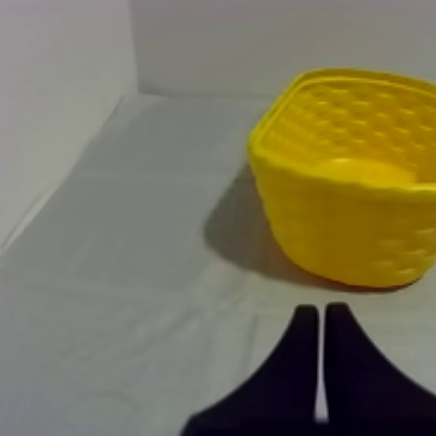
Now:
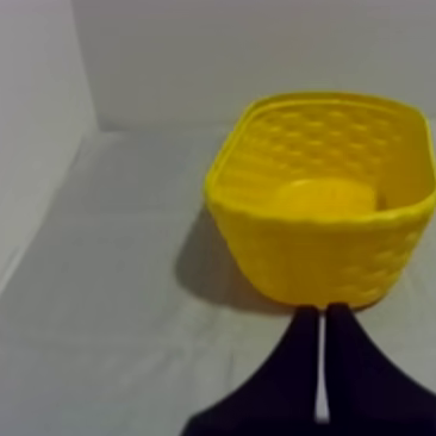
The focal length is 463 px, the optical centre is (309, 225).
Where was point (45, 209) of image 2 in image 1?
[76, 160]
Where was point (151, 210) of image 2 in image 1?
[185, 172]
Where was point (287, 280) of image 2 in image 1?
[323, 248]
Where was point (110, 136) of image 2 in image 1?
[149, 99]
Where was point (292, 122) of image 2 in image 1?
[339, 97]
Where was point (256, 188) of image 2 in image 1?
[297, 159]
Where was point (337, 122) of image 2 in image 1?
[385, 103]
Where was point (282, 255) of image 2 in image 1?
[322, 219]
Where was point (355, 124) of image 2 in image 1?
[403, 107]
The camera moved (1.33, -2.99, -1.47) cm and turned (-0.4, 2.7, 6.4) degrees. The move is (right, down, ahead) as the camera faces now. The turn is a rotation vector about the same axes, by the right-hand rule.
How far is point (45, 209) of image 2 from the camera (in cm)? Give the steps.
Match in image 1: (76, 160)
Lens distortion: too large to triangulate
Depth ≈ 53.7 cm
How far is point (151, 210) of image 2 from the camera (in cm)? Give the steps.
Match in image 1: (185, 172)
Lens distortion: too large to triangulate
Depth ≈ 53.1 cm
